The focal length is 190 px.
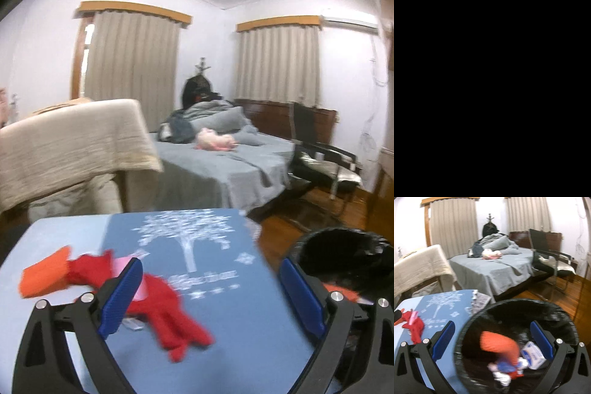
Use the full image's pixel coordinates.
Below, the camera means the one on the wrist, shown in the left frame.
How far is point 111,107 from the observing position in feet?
1.82

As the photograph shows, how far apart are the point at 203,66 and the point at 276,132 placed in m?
1.69

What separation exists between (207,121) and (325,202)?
4.797 feet

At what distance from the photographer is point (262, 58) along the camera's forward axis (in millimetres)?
2205

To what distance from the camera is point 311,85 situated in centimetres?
183.0

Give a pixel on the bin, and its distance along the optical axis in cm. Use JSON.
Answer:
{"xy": [342, 240], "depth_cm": 33.8}

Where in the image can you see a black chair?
(321,157)

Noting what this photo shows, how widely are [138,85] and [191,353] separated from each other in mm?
2866

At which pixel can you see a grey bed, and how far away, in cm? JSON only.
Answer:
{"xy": [227, 164], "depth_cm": 98.5}

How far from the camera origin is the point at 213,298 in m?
0.24

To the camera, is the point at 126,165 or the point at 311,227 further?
the point at 311,227

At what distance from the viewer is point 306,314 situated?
6.4 cm

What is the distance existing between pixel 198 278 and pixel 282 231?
43.60 inches

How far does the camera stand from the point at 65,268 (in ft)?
0.71

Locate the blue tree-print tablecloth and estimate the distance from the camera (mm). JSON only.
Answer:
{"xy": [187, 240], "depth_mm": 356}

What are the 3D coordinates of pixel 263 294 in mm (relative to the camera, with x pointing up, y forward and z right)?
(-144, 237, 97)

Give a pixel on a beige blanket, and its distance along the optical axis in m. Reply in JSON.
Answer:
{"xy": [69, 146], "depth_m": 0.507}

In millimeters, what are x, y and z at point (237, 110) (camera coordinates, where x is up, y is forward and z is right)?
(803, 1554, 356)

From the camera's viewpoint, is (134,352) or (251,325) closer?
(134,352)

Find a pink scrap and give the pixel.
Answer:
(124, 262)

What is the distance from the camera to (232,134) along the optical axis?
1627 mm

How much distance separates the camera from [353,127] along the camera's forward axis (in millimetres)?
1615

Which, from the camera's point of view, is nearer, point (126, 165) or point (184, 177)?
point (126, 165)
